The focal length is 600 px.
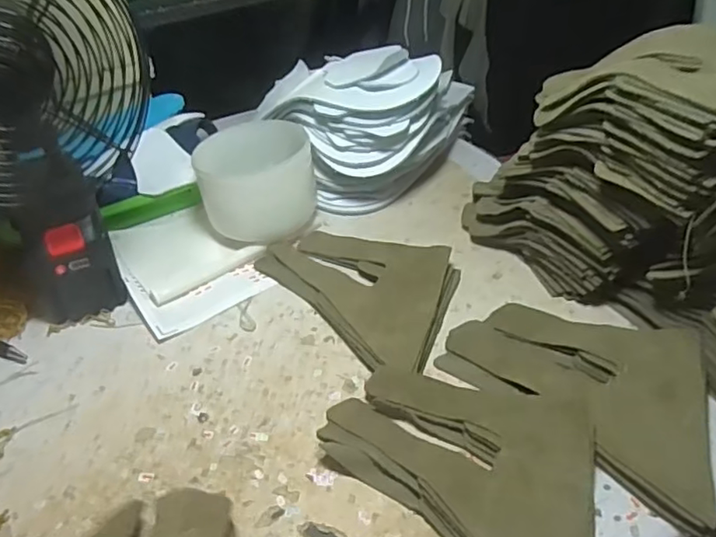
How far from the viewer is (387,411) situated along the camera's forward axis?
0.475 m

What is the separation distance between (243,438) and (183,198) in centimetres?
32.4

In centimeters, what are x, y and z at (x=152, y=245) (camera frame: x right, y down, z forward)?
(-22.7, -2.5, 63.1)

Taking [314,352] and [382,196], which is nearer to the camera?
[314,352]

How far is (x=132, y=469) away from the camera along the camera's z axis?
0.437m

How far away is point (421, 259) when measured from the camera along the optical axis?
590 mm

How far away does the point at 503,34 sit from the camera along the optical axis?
1.935 m

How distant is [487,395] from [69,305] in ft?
1.256

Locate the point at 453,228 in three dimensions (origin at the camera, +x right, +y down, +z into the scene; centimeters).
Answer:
(9.9, -4.2, 66.5)

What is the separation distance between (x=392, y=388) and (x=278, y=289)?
171mm

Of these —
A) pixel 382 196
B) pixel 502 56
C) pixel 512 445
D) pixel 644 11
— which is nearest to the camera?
pixel 512 445

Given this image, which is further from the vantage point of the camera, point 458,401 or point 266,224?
point 266,224

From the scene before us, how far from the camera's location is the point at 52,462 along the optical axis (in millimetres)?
436

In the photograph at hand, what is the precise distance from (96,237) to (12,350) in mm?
132

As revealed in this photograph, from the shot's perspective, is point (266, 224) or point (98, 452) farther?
point (266, 224)

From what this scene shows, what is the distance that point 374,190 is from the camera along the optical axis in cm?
68.1

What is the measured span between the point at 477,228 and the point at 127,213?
0.377 metres

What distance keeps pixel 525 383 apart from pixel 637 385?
8.1cm

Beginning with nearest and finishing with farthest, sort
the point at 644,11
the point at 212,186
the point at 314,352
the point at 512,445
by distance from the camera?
the point at 512,445
the point at 314,352
the point at 212,186
the point at 644,11

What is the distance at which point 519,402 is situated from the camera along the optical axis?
0.467m

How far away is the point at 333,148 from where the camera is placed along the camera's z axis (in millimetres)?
642

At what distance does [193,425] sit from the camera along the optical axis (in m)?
0.469

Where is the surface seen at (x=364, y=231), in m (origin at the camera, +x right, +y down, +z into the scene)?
(0.003, -0.040, 0.669)
